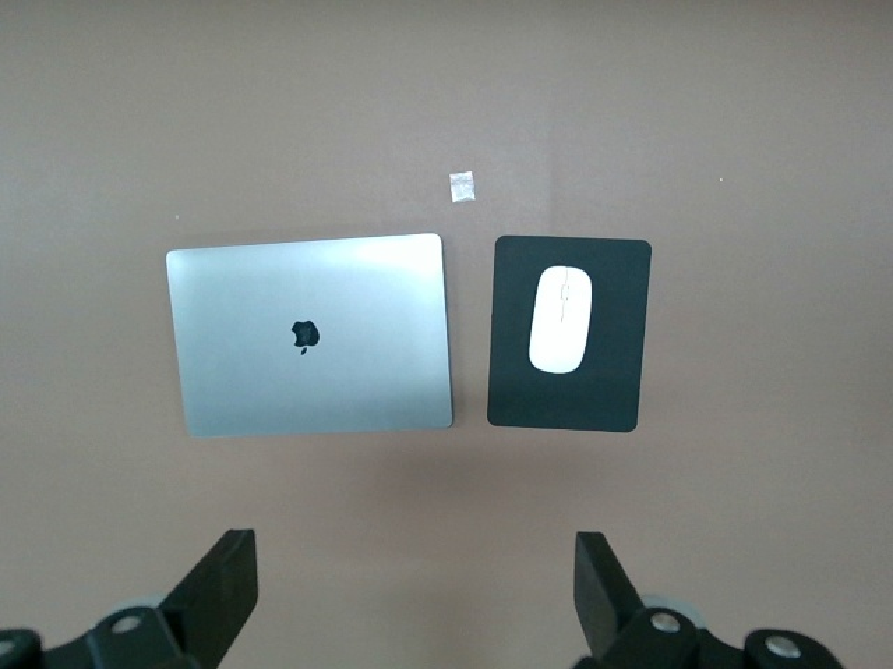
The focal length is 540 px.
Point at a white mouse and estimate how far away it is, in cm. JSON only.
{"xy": [560, 331], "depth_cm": 57.8}
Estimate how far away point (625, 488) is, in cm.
59.8
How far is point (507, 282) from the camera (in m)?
0.576
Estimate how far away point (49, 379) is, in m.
0.624
